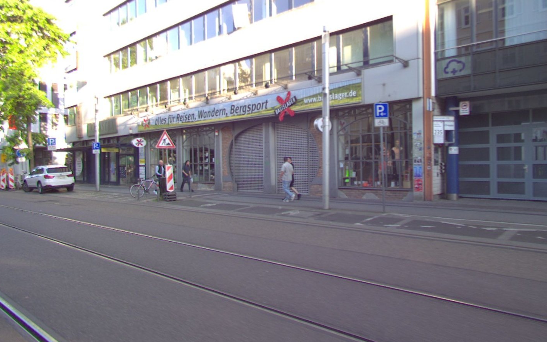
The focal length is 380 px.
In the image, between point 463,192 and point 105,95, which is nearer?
point 463,192

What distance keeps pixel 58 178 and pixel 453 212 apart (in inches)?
913

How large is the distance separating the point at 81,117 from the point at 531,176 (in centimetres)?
3163

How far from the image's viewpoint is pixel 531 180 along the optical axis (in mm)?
12423

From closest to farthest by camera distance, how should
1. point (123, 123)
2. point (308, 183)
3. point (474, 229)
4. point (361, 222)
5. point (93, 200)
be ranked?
point (474, 229)
point (361, 222)
point (308, 183)
point (93, 200)
point (123, 123)

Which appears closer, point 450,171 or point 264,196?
point 450,171

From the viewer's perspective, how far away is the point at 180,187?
2140cm

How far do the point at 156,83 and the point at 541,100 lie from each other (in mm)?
20389

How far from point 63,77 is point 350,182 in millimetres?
41982

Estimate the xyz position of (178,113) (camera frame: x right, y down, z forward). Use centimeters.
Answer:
(-563, -331, 2279)

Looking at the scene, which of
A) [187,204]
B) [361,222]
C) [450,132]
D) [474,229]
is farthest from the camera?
[187,204]

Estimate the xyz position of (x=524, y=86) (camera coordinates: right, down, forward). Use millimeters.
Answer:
(7900, -2572, 11876)

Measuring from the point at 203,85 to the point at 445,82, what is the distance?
16584mm

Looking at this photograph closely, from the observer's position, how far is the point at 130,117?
26694mm

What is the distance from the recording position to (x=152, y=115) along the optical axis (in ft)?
81.2

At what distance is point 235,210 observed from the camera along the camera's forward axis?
44.1 feet

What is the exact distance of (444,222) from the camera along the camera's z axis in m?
9.46

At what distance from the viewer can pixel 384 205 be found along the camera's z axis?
1323 cm

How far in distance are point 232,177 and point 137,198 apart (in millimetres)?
4920

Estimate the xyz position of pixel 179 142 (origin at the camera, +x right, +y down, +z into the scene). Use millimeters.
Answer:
(-5788, -1715, 23724)

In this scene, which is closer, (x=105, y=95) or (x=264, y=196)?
(x=264, y=196)

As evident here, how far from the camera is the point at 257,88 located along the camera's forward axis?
60.9 feet

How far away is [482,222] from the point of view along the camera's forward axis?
9.14m
